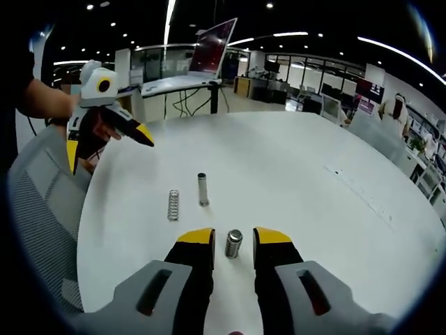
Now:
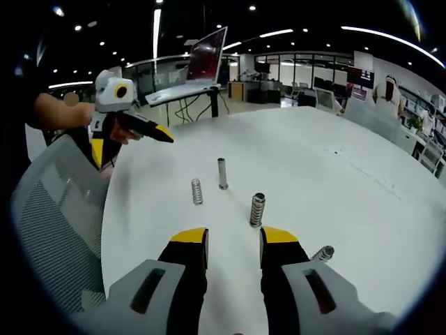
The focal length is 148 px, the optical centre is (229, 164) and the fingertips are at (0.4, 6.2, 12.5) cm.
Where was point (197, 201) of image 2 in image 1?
[172, 217]
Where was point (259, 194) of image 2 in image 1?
[236, 231]
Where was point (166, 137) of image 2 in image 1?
[147, 140]
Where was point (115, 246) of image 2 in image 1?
[89, 249]
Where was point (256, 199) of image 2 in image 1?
[232, 238]
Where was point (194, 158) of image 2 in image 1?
[180, 162]
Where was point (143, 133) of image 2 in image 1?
[124, 132]
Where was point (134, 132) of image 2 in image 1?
[116, 130]
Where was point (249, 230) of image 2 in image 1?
[225, 259]
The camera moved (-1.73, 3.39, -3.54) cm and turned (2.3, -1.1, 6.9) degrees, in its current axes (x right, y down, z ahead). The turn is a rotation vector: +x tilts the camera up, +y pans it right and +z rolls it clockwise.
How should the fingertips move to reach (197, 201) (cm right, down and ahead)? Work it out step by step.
Match in image 1: (172, 217)
Lens distortion: too large to triangulate
Estimated depth ≈ 23.0 cm
Right of the camera ≈ -5.1 cm
Down from the camera ≈ 5.9 cm
From the fingertips = (right, down, depth) − fingertips = (-5.1, 5.9, 23.0) − (0.4, 6.2, 12.5) = (-5.5, -0.3, 10.5) cm
Would closing now pinch that exact spot? no
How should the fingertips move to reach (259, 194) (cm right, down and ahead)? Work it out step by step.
Match in image 1: (236, 231)
Lens distortion: too large to triangulate
Estimated depth ≈ 17.0 cm
Right of the camera ≈ 3.6 cm
Down from the camera ≈ 3.5 cm
From the fingertips = (right, down, depth) − fingertips = (3.6, 3.5, 17.0) − (0.4, 6.2, 12.5) = (3.2, -2.7, 4.5) cm
Would closing now pinch that exact spot? no
